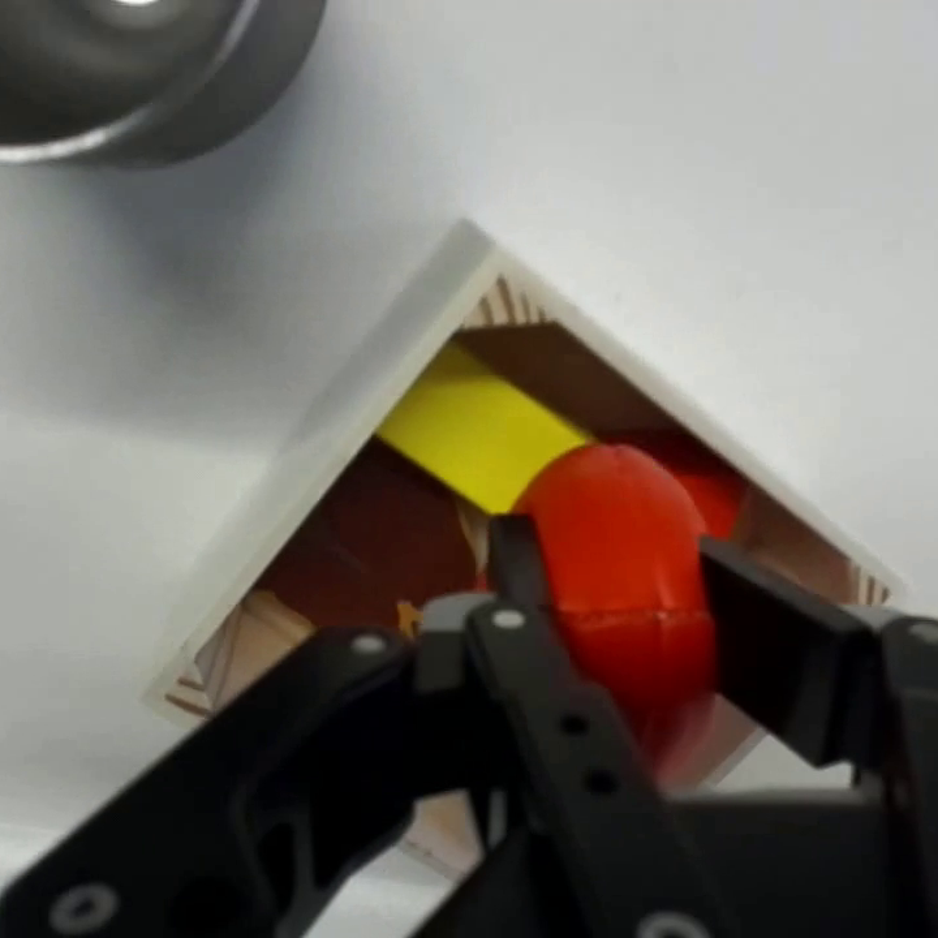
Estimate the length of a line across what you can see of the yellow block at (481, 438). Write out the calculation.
True size: about 3.0 cm
Opposite edges: (448, 486), (517, 388)
Apparent size = sqrt((517 - 448)^2 + (486 - 388)^2) = 120 px
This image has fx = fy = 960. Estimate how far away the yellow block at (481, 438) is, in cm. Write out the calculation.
Distance from the camera = focal length * true size / apparent size = 960 * 3.0 / 120 = 24.0 cm
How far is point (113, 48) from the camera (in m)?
0.212
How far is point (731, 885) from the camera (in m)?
0.084
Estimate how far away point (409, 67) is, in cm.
23.5
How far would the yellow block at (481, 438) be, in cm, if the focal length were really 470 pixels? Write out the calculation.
Distance from the camera = focal length * true size / apparent size = 470 * 3.0 / 120 = 11.8 cm
